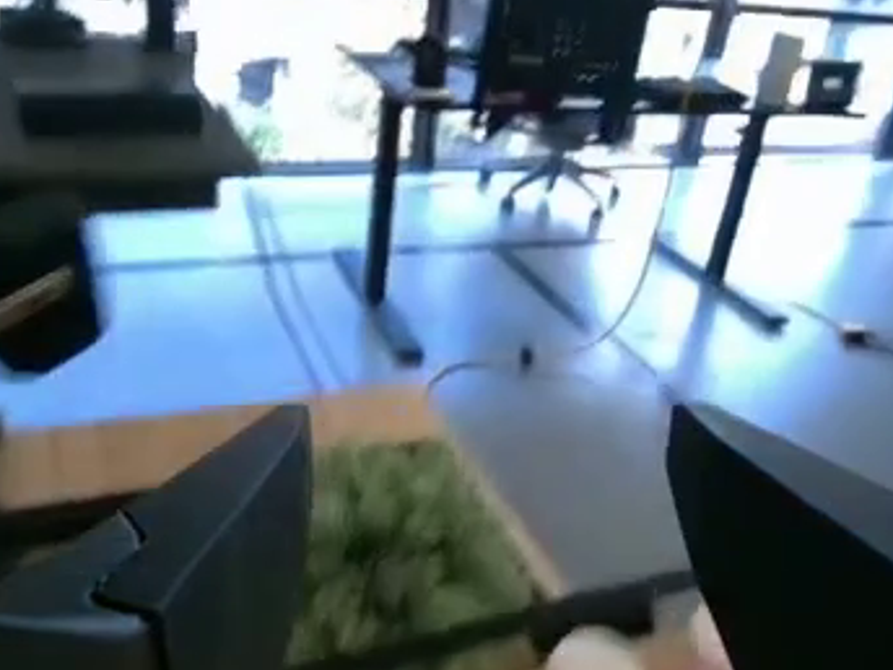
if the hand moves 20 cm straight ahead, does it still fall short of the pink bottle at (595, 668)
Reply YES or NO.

NO.

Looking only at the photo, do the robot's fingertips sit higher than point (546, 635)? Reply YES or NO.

YES.

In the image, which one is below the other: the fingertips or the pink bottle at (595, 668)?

The pink bottle at (595, 668).

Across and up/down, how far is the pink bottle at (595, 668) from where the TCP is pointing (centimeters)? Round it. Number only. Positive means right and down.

[4, 13]

